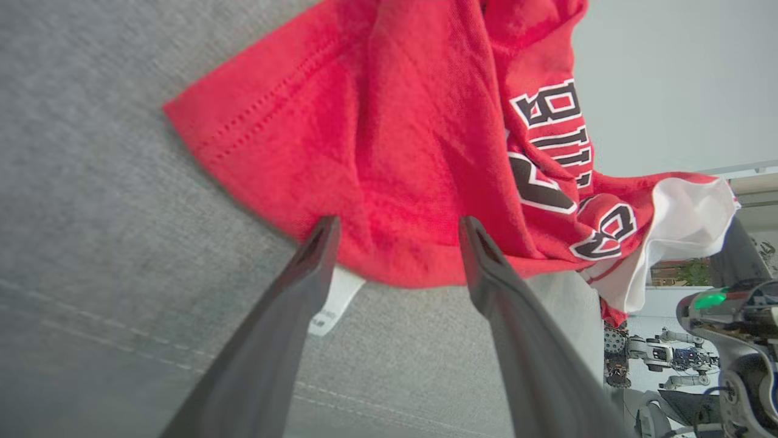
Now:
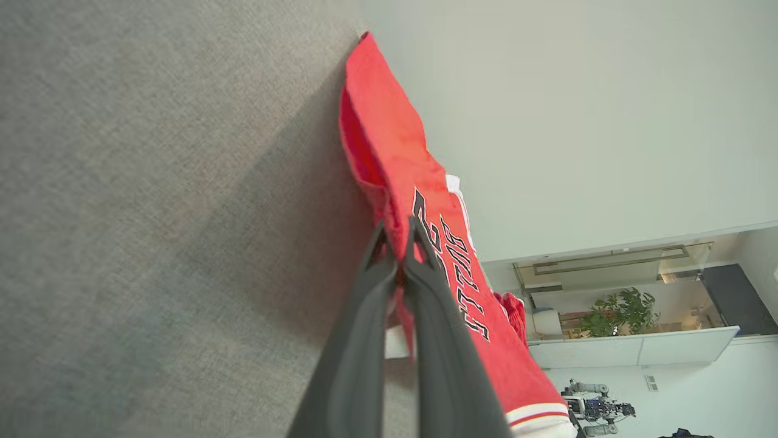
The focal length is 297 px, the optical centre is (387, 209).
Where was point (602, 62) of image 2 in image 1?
out of view
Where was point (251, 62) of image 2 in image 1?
out of view
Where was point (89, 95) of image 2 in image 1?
out of view
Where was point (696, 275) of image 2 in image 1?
out of view
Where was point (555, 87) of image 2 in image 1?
out of view
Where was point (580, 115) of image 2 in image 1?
out of view
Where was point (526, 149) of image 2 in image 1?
[645, 37]
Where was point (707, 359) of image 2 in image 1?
out of view
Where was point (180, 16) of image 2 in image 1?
out of view
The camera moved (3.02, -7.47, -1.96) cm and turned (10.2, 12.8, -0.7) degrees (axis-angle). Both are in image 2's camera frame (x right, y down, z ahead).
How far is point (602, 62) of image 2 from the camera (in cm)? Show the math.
In image 1: out of view, so can't triangulate
Estimated depth ≈ 57.9 cm
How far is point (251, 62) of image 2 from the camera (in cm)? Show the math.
In image 1: out of view, so can't triangulate
Estimated depth ≈ 16.0 cm
